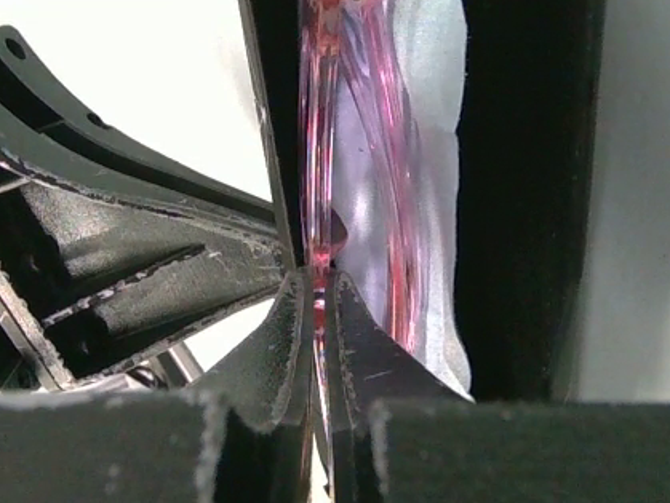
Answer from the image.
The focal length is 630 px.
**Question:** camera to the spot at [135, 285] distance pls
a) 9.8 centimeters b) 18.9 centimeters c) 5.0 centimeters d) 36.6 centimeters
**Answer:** b

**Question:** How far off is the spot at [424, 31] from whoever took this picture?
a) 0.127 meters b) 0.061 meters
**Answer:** a

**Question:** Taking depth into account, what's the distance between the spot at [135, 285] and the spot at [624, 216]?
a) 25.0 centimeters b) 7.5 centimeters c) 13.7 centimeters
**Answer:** c

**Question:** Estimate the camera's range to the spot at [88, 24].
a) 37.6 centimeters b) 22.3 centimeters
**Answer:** a

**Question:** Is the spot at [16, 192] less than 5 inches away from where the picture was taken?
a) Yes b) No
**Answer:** b

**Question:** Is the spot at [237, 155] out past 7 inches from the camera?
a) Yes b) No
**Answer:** a

